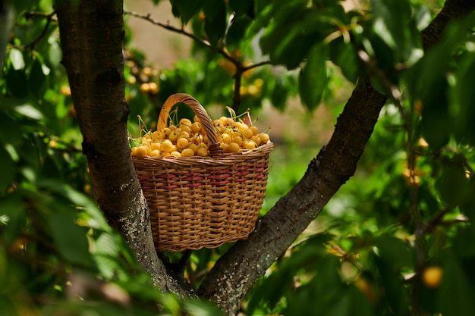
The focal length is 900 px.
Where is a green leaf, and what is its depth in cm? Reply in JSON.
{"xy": [313, 77], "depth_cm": 121.4}
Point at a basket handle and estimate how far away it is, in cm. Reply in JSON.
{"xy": [199, 114], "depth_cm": 167.9}
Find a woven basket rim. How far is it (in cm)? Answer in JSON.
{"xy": [210, 160], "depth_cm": 166.8}
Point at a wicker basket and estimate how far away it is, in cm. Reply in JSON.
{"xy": [202, 190], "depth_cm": 170.1}
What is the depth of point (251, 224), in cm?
177.4
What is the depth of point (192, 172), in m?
1.680
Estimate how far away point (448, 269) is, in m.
1.081
